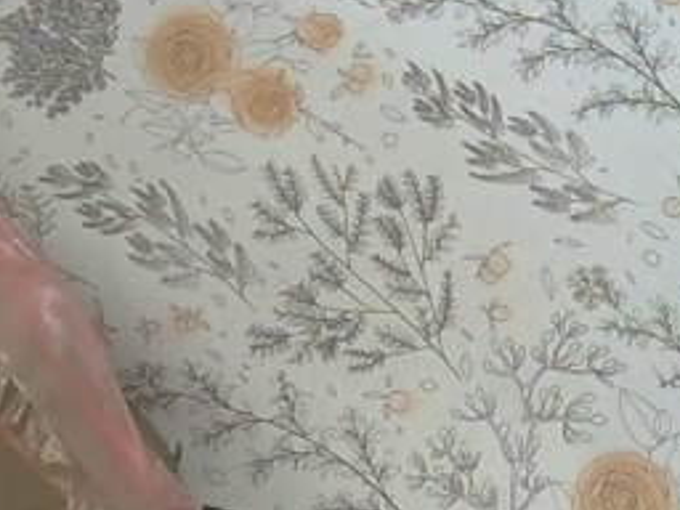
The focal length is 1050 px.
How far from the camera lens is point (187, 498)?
1.364 feet

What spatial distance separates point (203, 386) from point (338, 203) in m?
0.096

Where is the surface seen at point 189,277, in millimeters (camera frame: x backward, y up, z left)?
(-447, -10, 65)

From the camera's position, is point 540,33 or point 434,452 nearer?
point 434,452

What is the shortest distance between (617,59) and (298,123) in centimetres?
13.4

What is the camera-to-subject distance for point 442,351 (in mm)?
437

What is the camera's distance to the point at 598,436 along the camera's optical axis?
1.402ft

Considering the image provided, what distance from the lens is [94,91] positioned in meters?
0.467

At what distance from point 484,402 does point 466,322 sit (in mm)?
34

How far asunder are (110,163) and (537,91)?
0.603 ft

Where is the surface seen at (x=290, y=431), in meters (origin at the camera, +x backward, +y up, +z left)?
(-0.431, -0.074, 0.021)

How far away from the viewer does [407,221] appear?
0.449 meters

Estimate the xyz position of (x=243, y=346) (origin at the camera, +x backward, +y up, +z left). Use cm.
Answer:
(-44.0, -3.9, 4.1)

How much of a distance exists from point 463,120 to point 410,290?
75mm

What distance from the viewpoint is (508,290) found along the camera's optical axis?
44.2 centimetres

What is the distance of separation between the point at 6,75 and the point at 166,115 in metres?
0.077

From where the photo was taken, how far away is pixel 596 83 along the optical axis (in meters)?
0.460

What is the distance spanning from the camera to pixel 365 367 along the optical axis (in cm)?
43.6

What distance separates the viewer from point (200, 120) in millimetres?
463

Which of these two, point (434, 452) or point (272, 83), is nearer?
point (434, 452)
